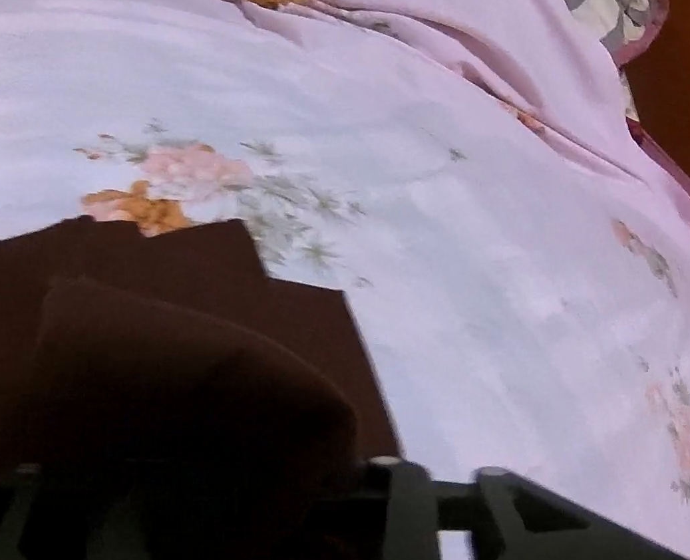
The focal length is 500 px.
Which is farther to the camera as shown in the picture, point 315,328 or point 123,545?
point 315,328

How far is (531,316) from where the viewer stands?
29.3cm

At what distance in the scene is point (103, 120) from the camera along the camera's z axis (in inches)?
11.44

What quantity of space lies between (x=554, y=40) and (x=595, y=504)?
0.544m

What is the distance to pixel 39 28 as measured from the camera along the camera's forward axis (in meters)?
0.380

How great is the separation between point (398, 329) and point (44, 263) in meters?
0.169

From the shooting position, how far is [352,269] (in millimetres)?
259

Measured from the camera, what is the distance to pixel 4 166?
0.232 metres

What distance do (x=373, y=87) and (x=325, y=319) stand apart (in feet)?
1.016

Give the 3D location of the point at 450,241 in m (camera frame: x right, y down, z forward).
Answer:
(0.069, -0.025, 0.314)

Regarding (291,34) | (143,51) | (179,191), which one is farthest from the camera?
(291,34)

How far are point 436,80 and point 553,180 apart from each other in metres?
0.158

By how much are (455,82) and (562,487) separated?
423 millimetres

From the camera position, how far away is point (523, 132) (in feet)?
1.680

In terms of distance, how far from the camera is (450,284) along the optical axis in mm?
282

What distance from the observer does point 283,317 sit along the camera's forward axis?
209 millimetres

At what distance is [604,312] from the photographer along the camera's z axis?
1.104 ft

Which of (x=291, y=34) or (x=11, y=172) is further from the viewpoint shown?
(x=291, y=34)

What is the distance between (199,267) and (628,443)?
0.260 meters

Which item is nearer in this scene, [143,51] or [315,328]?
[315,328]

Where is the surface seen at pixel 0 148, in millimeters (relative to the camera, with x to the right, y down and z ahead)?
(-206, -87, 242)

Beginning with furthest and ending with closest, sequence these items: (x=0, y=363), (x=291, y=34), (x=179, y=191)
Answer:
(x=291, y=34)
(x=179, y=191)
(x=0, y=363)

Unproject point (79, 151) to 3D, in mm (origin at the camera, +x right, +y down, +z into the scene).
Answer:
(-156, -81, 260)
